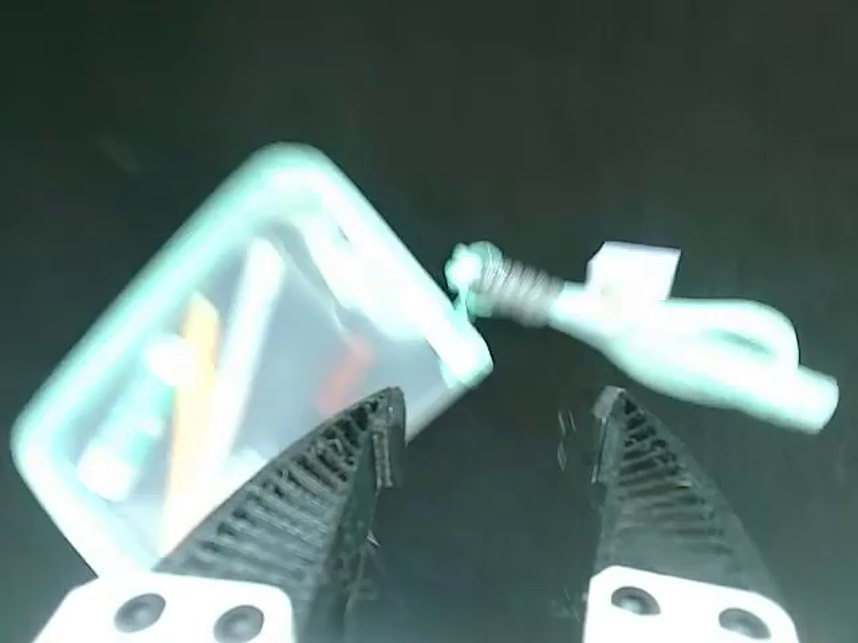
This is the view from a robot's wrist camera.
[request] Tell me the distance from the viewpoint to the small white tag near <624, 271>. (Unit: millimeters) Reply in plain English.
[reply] Looking through the camera, the small white tag near <624, 271> is about 267 millimeters away.
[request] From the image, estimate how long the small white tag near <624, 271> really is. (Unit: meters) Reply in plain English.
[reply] The object referred to as the small white tag near <624, 271> is roughly 0.036 meters long.
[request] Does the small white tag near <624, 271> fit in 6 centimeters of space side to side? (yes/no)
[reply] yes
